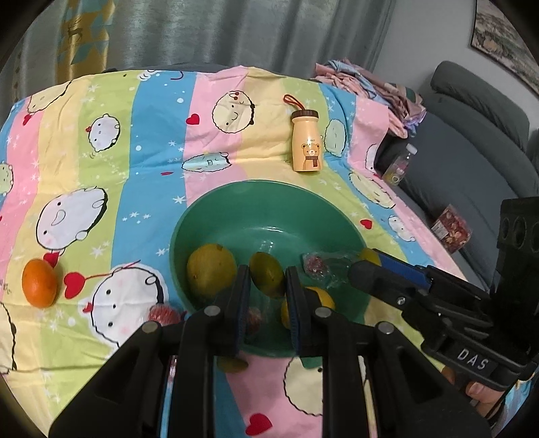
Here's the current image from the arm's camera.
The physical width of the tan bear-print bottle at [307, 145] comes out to 0.068 m.
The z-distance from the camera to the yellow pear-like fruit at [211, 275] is 0.190 m.
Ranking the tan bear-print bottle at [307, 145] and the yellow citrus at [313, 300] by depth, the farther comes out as the tan bear-print bottle.
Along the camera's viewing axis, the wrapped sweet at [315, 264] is 0.254 m out.
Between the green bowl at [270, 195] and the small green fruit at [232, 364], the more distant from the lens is the green bowl.
